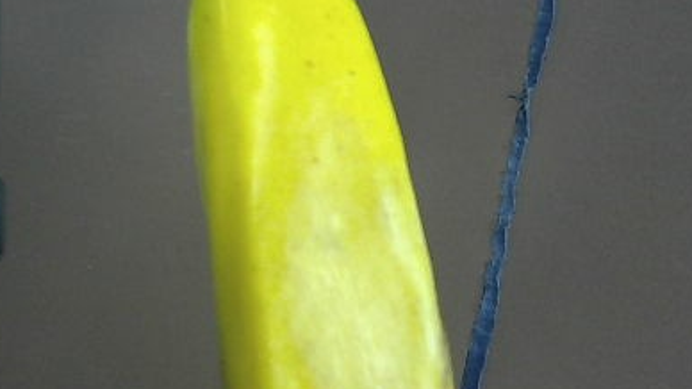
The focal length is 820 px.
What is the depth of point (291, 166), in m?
0.135
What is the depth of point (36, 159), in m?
0.539
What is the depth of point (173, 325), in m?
0.476
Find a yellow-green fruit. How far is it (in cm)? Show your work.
Location: (336, 352)
Endpoints: (211, 245), (420, 224)
Size in the image = sqrt((420 - 211)^2 + (245 - 224)^2) = 210 px
Physical size ≈ 3.6 cm
Depth = focal length * physical size / size in the image = 820 * 3.6 / 210 = 14.1 cm
